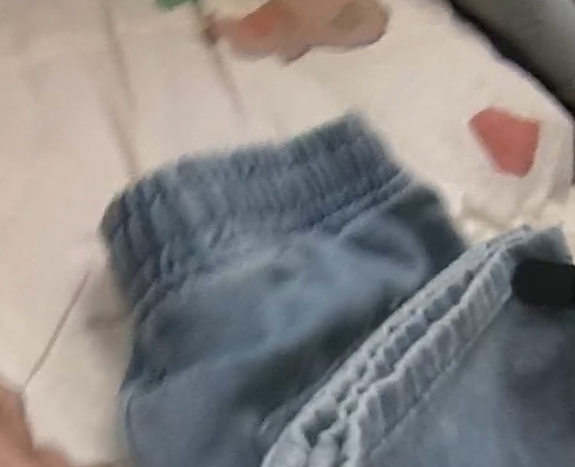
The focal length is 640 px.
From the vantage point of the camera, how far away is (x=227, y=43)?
440 mm

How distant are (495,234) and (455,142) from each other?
75 mm

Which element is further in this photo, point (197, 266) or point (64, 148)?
point (64, 148)

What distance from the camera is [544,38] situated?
0.512m

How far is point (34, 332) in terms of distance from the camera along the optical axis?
25.1 cm

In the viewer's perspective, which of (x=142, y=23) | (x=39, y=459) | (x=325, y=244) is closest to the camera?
(x=39, y=459)

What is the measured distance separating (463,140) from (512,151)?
0.050 meters

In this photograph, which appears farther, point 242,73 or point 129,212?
point 242,73

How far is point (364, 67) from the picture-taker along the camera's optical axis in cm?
46.3

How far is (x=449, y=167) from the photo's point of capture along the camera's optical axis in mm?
449

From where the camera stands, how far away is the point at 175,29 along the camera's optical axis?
1.406ft

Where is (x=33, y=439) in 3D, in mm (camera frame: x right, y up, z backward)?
(-100, -77, -222)

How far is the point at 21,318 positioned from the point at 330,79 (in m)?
0.289

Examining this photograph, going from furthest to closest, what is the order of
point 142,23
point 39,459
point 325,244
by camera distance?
point 142,23
point 325,244
point 39,459

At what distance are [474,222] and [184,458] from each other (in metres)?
0.305

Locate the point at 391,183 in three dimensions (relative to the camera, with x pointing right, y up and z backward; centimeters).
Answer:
(5.2, 2.6, -31.6)

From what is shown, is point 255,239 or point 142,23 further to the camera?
point 142,23

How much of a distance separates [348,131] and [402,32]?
0.730ft

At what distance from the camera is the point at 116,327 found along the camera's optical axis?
0.882ft

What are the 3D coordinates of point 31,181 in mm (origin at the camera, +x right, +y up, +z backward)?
(-128, 29, -299)

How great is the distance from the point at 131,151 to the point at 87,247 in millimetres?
70

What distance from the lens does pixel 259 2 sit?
479 mm

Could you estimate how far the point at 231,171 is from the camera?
0.261 meters
